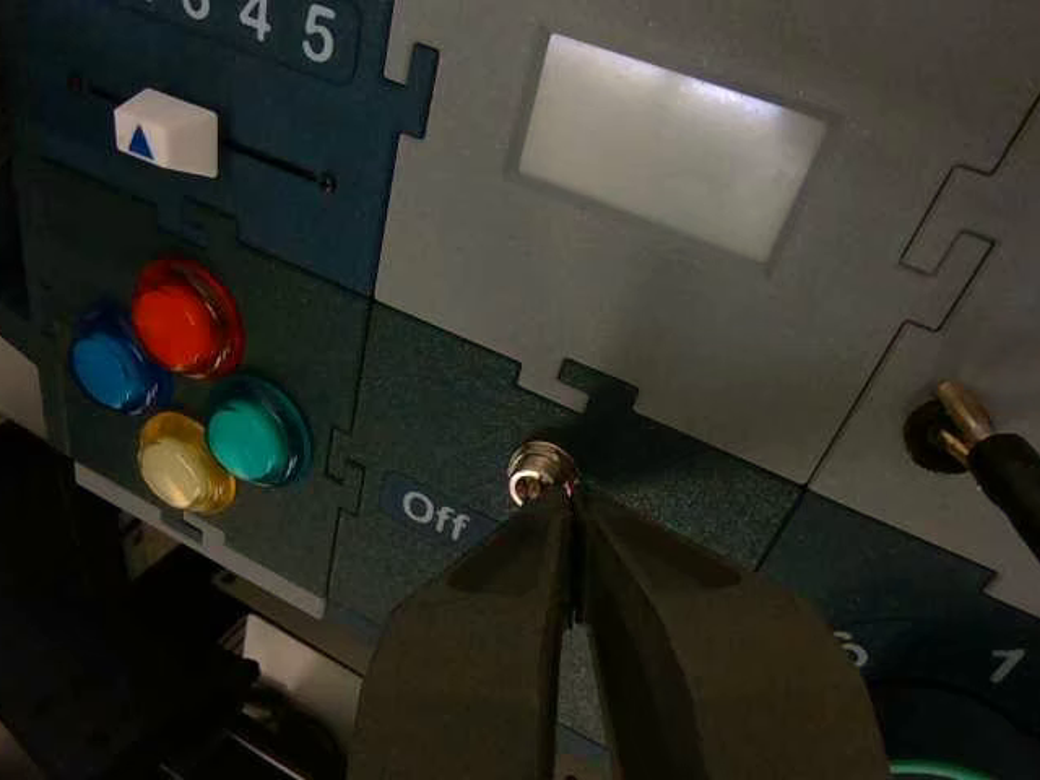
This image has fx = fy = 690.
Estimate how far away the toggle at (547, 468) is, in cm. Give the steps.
Real size: about 1.5 cm
Edges: (507, 477), (574, 463)
Size in pixels = sqrt((574 - 507)^2 + (477 - 463)^2) = 68 px
Depth = focal length * real size / size in pixels = 690 * 1.5 / 68 = 15.2 cm
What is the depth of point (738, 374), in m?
0.13
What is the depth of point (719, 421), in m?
0.14
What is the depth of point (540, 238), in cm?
13.4
